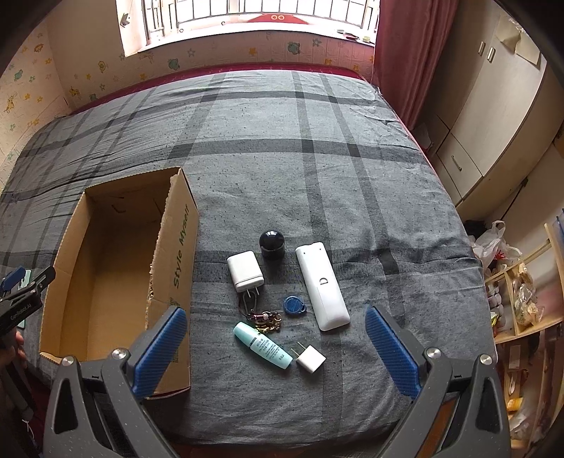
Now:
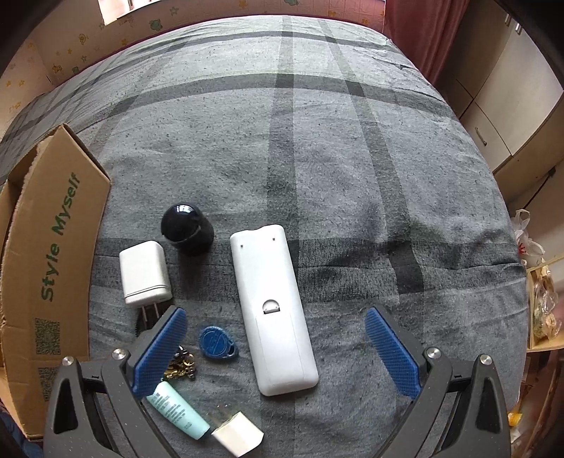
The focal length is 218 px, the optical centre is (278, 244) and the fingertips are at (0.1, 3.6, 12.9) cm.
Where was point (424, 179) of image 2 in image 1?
[398, 212]
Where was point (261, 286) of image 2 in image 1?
[317, 272]
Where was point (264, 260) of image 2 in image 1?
[317, 260]
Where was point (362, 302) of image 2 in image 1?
[366, 278]
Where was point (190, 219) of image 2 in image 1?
[278, 238]
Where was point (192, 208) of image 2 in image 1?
[277, 233]
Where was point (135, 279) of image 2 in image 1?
[243, 272]
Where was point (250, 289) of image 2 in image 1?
[311, 274]
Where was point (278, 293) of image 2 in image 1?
[326, 275]
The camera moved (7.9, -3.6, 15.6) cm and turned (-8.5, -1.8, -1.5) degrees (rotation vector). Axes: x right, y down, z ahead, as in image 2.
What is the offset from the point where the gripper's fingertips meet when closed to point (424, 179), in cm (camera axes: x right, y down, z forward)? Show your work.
Same point in image 1: (398, 212)
Lens distortion: too large to triangulate
Depth by eye ≈ 20.8 cm
Right of the camera ≈ 17.5 cm
Down from the camera ≈ -7.8 cm
From the fingertips = (right, down, depth) - fingertips = (17.5, -7.8, 20.8) - (0.1, 3.6, 12.9) = (17.4, -11.4, 7.9) cm
If I closed now, would that point be between the fingertips? no
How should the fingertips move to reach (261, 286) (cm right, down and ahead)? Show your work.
Same point in image 1: (317, 272)
Lens distortion: small
Corrected for the turn = (317, 272) rotated by (8.5, 1.8, 1.5) degrees = (323, 241)
Shift in x = 323 - 261 = 62 px
Pixels from centre = 323 - 278 = 45 px
Depth = (focal length * move right - pixels from centre * move ahead) / shift = (218 * 7.9 - 45 * 15.6) / 62 = (1722.2 - 702) / 62 = 1020.2 / 62 = 16.5 cm
Right of the camera = (x - centre x) * depth / focal length = (261 - 278) * 16.5 / 218 = -1.3 cm
Down from the camera = (y - centre y) * depth / focal length = (286 - 244) * 16.5 / 218 = 3.2 cm
From the fingertips = (right, down, depth) - fingertips = (-1.3, 3.2, 16.5) - (0.1, 3.6, 12.9) = (-1.4, -0.4, 3.6) cm
If I closed now, would that point be between the fingertips? no
